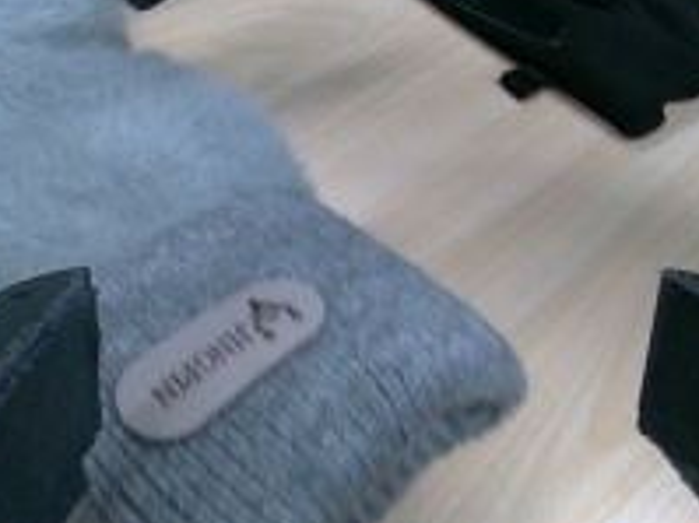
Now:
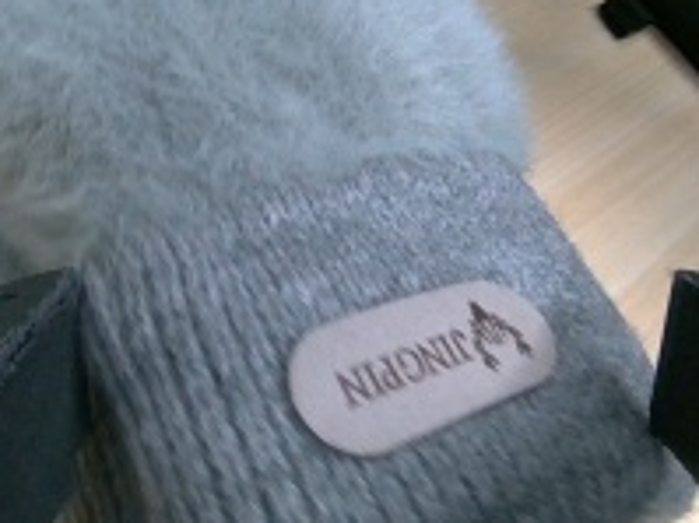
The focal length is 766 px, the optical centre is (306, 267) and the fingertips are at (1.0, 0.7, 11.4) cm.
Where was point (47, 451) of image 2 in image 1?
[61, 448]
